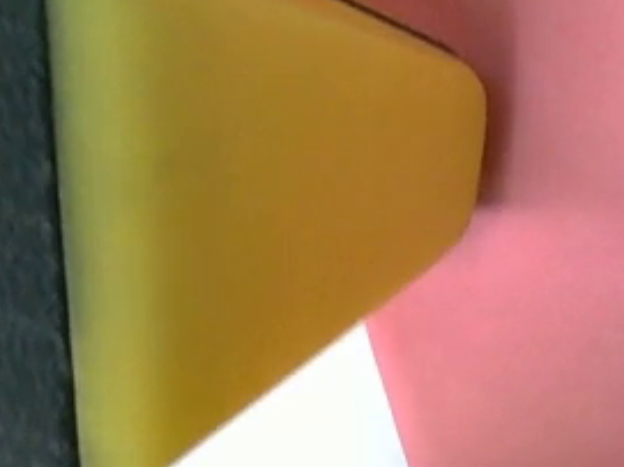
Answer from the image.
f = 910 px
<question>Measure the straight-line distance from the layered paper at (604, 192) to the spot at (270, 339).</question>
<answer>1.2 inches</answer>
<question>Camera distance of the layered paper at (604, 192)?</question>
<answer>2.9 inches</answer>
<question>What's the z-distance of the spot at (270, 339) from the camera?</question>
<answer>2.4 inches</answer>
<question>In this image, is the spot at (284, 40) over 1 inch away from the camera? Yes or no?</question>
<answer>Yes</answer>
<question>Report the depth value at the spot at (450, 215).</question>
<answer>2.9 inches</answer>
